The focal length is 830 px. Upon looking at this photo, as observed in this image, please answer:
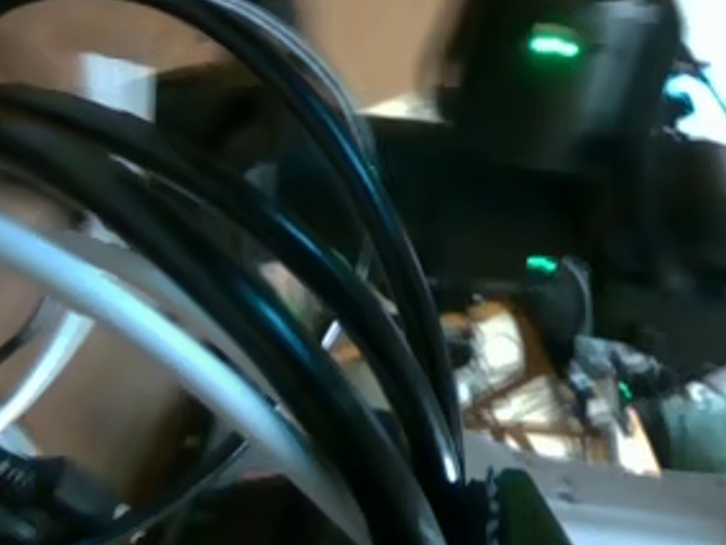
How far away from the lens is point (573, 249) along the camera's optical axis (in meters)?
0.273

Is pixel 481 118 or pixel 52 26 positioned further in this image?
pixel 52 26

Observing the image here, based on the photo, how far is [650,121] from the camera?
0.801 feet

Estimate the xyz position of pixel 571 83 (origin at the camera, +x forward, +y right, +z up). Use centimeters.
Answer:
(22.8, 5.9, 5.4)

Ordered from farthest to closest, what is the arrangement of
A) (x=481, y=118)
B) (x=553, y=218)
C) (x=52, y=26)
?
(x=52, y=26)
(x=553, y=218)
(x=481, y=118)

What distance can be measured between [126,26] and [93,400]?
0.264m

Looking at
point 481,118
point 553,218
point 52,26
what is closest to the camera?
point 481,118

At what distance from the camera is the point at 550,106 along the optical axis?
233mm

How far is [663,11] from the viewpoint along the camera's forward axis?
8.79 inches

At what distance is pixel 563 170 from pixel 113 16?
16.54 inches

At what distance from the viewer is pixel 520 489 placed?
86mm

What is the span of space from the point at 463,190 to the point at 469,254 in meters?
0.022

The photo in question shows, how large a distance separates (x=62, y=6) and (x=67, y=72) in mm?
45

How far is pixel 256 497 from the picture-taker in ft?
1.527

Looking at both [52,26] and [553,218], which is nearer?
[553,218]

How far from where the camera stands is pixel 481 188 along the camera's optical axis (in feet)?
0.883

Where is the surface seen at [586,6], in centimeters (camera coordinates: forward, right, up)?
(21.8, 6.1, 7.3)

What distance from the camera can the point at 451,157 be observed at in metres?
0.265

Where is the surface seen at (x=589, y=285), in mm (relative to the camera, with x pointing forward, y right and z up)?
(269, 75, -4)

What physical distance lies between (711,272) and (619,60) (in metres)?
0.077

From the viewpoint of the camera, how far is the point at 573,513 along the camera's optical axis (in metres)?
0.403

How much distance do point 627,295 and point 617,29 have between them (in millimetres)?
86
